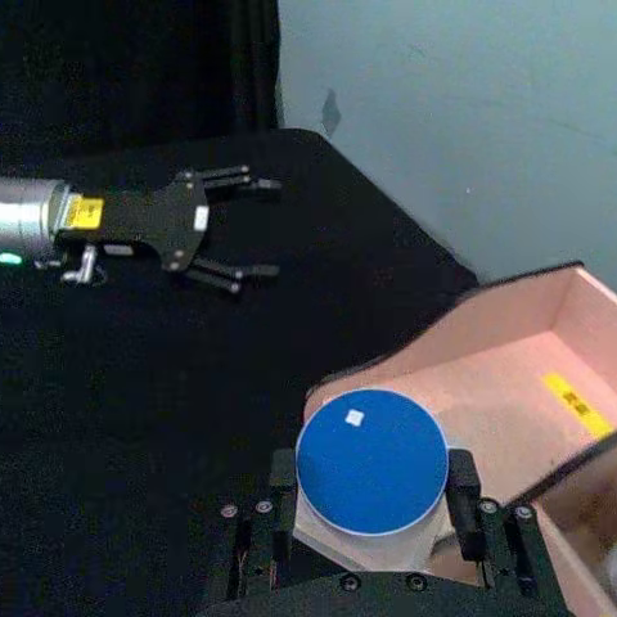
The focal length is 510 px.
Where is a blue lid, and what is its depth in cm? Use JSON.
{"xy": [373, 465], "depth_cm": 15.4}
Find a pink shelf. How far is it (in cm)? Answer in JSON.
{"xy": [519, 347], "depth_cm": 33.9}
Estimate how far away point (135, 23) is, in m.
0.77
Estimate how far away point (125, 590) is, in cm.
29.2
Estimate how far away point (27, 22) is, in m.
0.71
